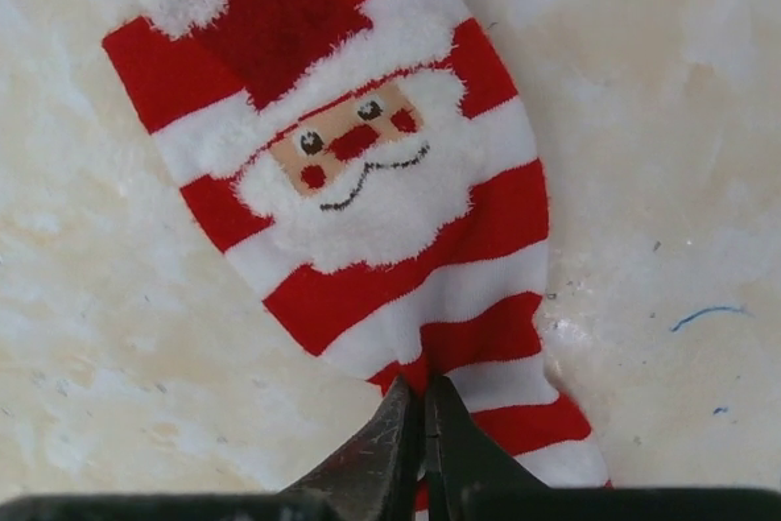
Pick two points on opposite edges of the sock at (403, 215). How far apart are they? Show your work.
Real size ≈ 7.6 cm
Edge pixels: (259, 295), (534, 145)
Apparent size = sqrt((534 - 259)^2 + (295 - 145)^2) = 313 px
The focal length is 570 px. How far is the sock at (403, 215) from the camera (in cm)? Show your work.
Distance from the camera = focal length * real size / apparent size = 570 * 7.6 / 313 = 13.8 cm
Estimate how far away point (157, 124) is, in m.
0.132
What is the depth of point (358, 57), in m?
0.127
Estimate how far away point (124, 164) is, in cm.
14.2
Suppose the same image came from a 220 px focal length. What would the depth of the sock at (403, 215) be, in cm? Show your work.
Distance from the camera = focal length * real size / apparent size = 220 * 7.6 / 313 = 5.3 cm
